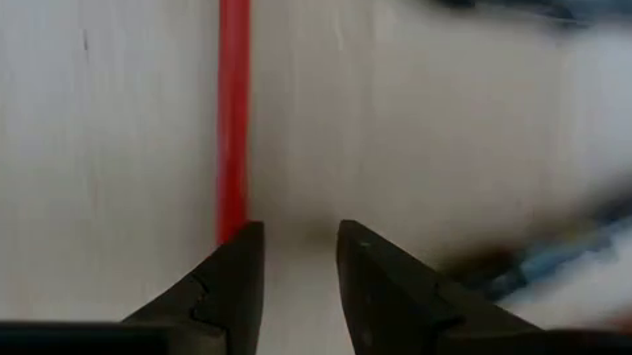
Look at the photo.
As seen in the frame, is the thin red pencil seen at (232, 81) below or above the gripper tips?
The thin red pencil seen at (232, 81) appears above the gripper tips in the frame.
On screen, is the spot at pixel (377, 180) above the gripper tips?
Yes.
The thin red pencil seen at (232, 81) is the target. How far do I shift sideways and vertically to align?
The move is 0.018 metres to the left and 0.039 metres up.
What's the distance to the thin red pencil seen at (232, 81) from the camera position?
Estimated at 0.106 metres.
